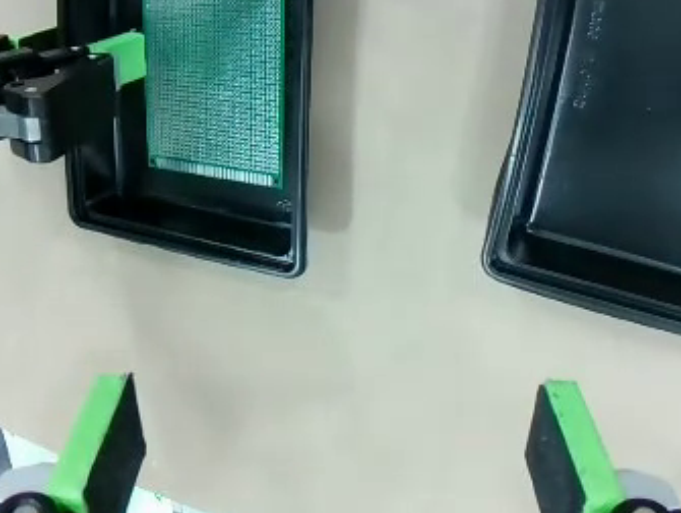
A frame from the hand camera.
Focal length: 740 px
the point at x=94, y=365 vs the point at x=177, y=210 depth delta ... 8.2cm
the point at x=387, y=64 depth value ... 30.5cm
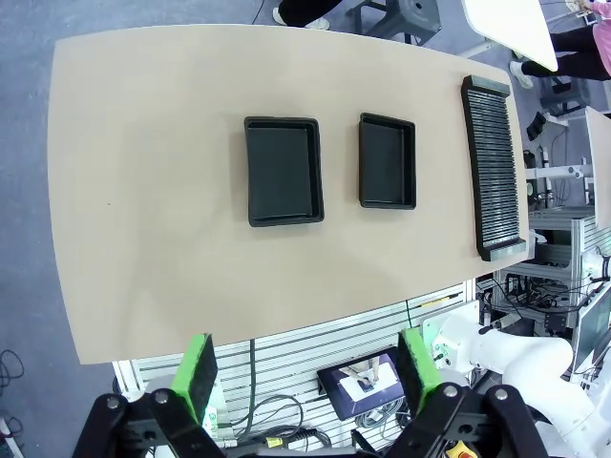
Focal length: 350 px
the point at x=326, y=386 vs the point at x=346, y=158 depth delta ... 11.9cm
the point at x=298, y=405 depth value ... 81.0cm
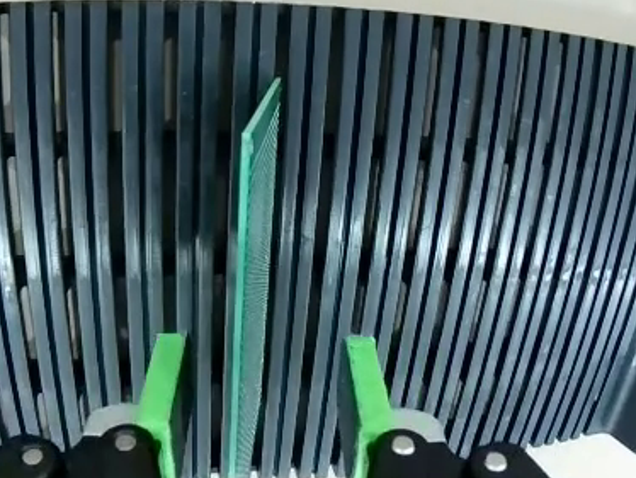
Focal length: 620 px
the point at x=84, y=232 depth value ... 17.5cm
